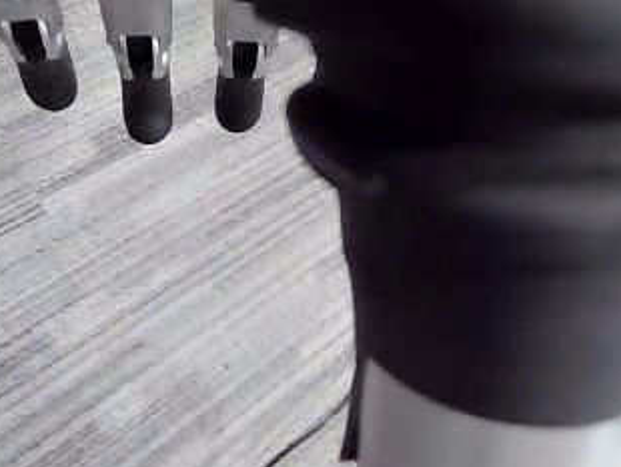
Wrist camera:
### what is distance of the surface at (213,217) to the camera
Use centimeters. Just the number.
68.1

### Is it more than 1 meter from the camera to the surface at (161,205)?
no

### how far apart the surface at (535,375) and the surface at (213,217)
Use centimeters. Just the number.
62.1

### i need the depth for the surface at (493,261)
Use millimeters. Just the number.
71

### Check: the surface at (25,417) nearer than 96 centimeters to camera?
yes

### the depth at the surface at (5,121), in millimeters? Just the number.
552

